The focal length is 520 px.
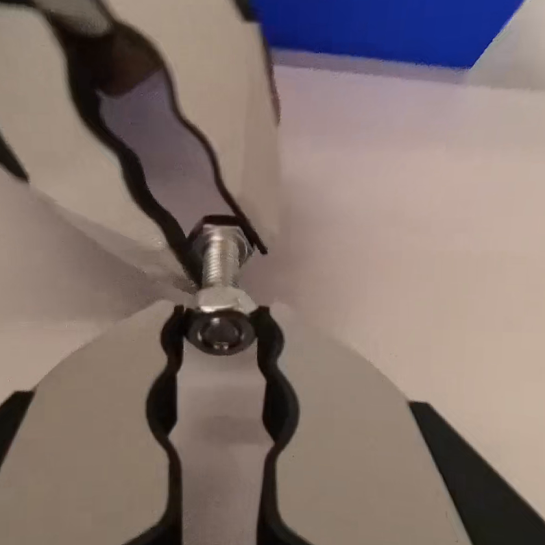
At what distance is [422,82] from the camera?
1.112 feet

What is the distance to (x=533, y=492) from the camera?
0.195m

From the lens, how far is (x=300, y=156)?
27.1 centimetres

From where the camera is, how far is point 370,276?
0.237 meters
